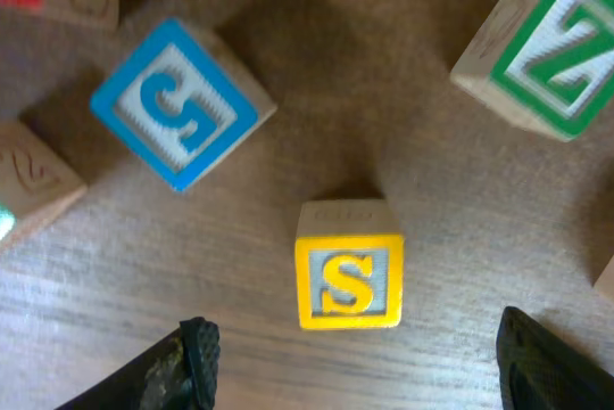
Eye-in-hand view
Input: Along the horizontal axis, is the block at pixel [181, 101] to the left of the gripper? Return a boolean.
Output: True
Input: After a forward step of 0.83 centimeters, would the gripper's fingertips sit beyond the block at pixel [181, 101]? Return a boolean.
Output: False
